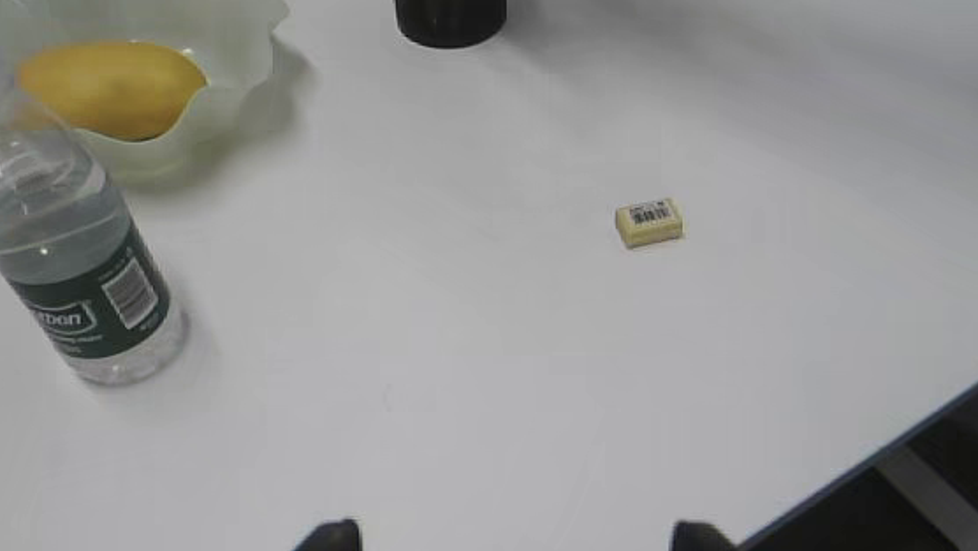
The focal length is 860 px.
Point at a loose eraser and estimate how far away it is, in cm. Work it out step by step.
Pixel: (653, 224)
Edge pixels: (618, 229), (681, 216)
Span in pixels = √((681 − 618)² + (229 − 216)²) = 64 px
Physical span ≈ 3.5 cm
Distance = focal length × physical span ÷ span in pixels = 860 × 3.5 ÷ 64 = 47.0 cm
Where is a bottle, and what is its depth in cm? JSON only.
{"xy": [72, 243], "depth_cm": 35.9}
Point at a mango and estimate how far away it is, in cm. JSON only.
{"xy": [106, 87], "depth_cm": 50.3}
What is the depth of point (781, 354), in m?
0.424
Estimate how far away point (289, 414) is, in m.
0.415
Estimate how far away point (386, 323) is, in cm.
44.7
